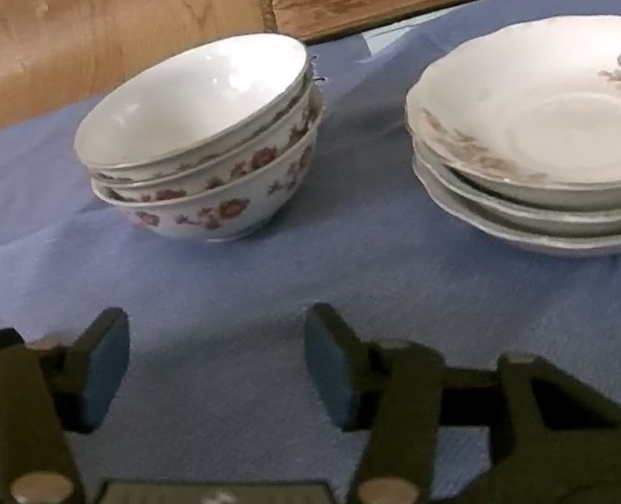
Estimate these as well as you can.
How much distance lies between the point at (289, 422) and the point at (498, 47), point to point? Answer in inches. Around 6.2 inches.
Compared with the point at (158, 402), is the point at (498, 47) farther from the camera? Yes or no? Yes.
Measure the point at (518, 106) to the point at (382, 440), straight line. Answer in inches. Around 6.5 inches.
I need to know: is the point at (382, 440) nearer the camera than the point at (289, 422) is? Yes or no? Yes.
